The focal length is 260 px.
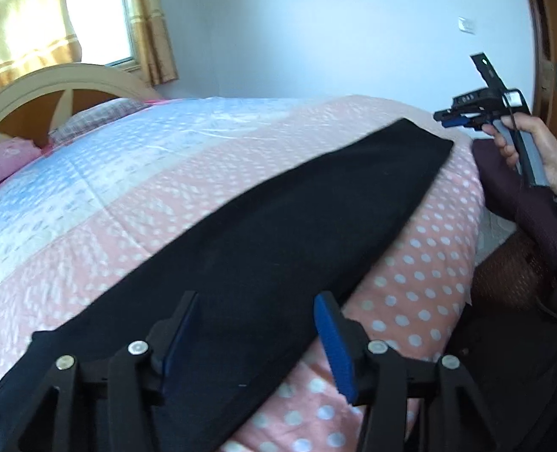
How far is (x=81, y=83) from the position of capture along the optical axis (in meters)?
1.159

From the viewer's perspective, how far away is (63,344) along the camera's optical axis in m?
0.138

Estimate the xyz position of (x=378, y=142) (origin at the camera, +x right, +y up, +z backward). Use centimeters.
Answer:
(16.4, 13.6, -38.8)

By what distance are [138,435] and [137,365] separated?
1.06 inches

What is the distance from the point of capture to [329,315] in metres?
0.097

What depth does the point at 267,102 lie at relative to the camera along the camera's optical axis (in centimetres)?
84.9

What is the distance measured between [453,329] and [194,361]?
0.201 meters

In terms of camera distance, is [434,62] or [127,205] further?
[434,62]

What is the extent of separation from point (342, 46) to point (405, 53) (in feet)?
1.321

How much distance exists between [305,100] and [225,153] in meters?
0.496

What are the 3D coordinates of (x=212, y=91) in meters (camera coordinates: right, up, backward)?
(-0.580, 1.230, -2.099)

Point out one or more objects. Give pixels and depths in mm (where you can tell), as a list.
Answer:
- cream headboard [52, 86]
- pink dotted quilt [413, 281]: 198 mm

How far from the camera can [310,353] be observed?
0.155 m

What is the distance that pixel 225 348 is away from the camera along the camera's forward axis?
154mm

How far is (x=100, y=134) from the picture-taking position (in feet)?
2.924

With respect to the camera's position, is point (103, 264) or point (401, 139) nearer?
point (103, 264)

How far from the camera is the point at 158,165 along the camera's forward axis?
0.449m

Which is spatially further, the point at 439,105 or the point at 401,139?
the point at 439,105
